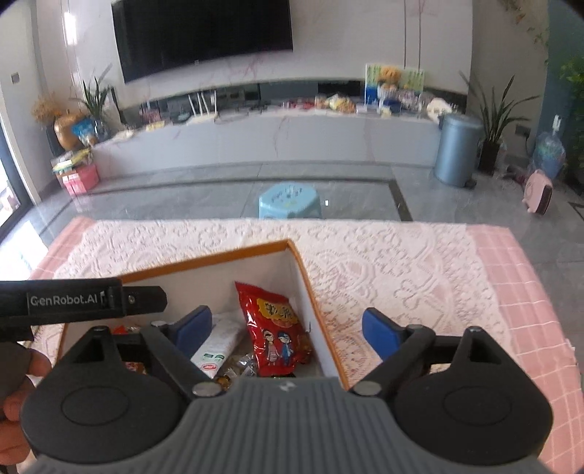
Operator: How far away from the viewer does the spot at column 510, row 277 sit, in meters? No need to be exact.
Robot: Around 0.37m.
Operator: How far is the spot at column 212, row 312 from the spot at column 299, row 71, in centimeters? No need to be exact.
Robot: Around 159cm.
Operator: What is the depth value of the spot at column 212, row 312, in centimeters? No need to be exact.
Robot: Around 35cm.
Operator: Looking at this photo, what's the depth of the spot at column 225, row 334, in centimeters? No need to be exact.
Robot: Around 30cm.
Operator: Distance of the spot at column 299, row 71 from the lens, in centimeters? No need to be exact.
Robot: Around 143cm.
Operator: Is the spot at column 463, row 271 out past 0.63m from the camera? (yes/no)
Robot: No.
